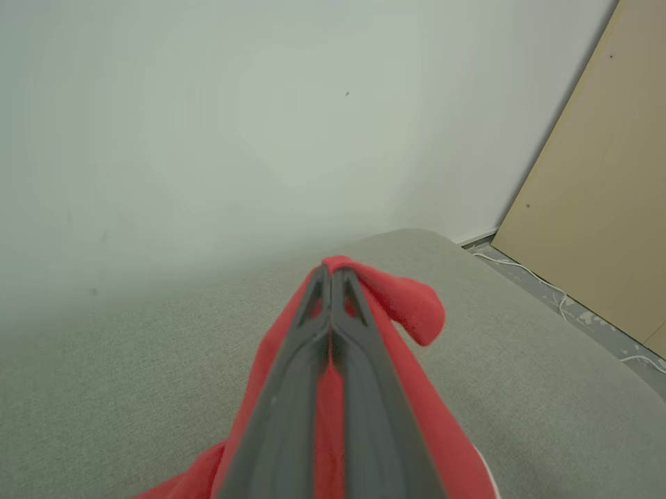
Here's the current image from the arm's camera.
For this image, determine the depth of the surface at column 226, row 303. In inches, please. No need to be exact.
15 in
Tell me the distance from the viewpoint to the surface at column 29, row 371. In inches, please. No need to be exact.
11 in
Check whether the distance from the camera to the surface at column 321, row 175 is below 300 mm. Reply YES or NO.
NO
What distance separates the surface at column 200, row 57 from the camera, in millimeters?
379 mm
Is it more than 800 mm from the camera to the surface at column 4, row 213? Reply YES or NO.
NO
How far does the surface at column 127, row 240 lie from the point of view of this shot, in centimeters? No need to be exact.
45 cm
